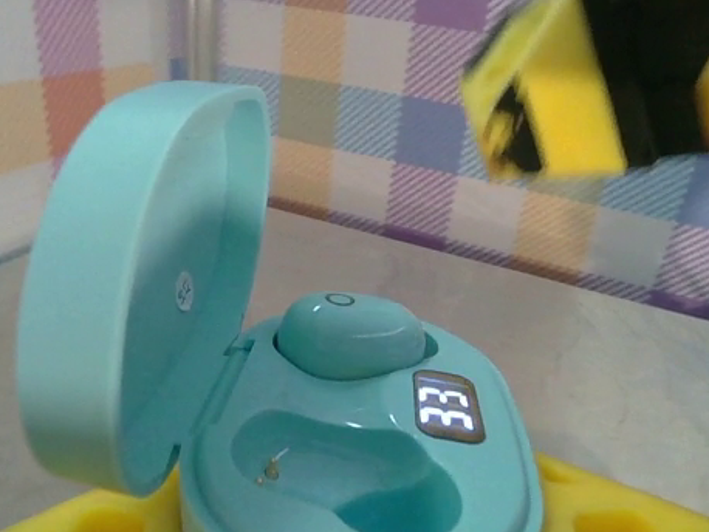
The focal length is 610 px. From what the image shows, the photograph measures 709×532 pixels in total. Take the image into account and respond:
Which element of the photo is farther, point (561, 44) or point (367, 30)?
point (367, 30)

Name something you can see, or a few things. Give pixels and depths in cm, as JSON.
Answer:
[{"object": "charging case", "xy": [366, 517], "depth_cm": 6.4}]

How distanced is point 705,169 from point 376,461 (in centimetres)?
73.1

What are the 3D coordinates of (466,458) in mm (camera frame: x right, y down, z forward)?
(12, 21, 67)

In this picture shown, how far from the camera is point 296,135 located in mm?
850

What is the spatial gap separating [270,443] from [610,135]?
0.148 metres

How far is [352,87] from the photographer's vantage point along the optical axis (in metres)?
0.795

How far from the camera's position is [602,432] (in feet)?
1.535

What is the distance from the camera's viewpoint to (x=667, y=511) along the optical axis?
68 mm

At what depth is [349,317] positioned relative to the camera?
0.084 m

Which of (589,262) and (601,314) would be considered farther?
(589,262)

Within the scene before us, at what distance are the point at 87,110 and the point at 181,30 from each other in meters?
0.201

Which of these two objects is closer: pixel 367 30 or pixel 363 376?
pixel 363 376

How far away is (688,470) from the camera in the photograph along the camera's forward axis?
0.438 metres

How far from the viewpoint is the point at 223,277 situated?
90 mm

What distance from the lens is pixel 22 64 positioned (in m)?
0.601

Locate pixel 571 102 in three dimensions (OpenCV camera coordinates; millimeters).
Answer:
(59, -45, 164)

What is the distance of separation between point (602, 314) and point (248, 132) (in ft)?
2.052
